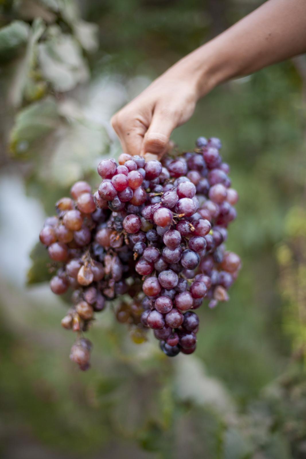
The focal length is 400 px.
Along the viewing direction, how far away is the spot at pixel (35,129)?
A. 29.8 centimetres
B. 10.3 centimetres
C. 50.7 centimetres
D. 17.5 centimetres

C

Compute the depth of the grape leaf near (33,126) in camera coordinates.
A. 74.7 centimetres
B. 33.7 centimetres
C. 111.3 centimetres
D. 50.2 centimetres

D

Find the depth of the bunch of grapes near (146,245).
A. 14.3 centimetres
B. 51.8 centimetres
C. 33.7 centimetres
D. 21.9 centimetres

C

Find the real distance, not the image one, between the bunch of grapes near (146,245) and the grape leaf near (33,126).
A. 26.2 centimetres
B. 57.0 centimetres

A

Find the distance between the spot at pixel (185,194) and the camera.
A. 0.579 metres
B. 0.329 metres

B

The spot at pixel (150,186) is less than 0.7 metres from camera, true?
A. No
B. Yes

B

